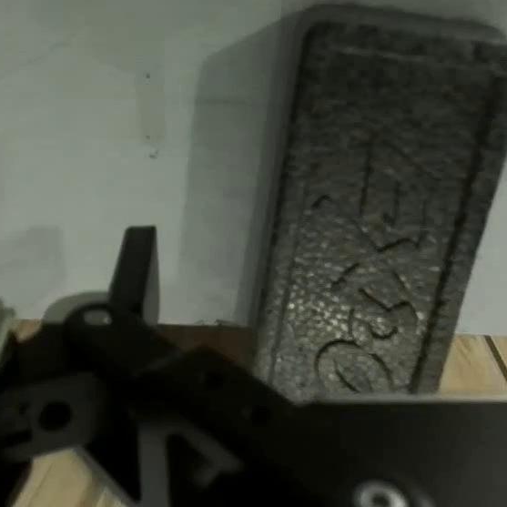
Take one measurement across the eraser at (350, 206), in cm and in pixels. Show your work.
Physical size ≈ 5.2 cm
Opposite edges: (275, 191), (481, 232)
Size in the image = sqrt((481 - 275)^2 + (232 - 191)^2) = 210 px
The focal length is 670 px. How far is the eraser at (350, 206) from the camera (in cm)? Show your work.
Distance from the camera = focal length * physical size / size in the image = 670 * 5.2 / 210 = 16.6 cm
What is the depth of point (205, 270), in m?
0.207
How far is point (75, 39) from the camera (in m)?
0.191
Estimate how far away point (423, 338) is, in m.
0.178
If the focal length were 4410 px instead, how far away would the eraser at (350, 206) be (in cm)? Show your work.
Distance from the camera = focal length * physical size / size in the image = 4410 * 5.2 / 210 = 109.2 cm
